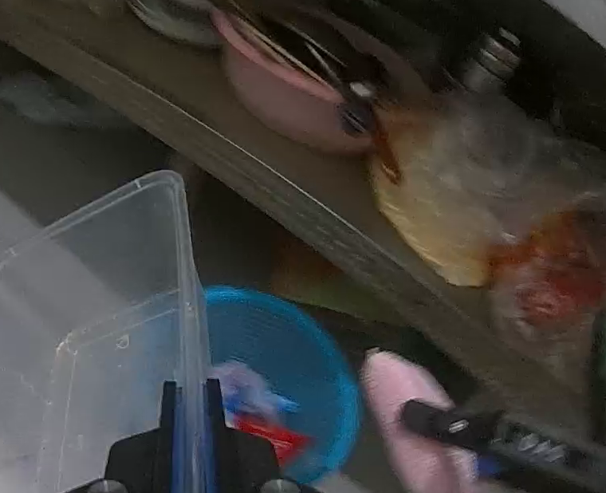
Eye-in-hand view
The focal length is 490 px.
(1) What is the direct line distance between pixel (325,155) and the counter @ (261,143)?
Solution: 0.081 metres
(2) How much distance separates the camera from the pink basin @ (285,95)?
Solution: 0.510 metres
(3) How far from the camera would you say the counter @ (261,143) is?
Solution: 0.547 metres
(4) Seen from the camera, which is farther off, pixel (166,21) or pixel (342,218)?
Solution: pixel (166,21)
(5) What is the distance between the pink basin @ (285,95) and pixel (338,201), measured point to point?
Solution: 0.127 metres
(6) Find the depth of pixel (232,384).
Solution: 0.614 metres
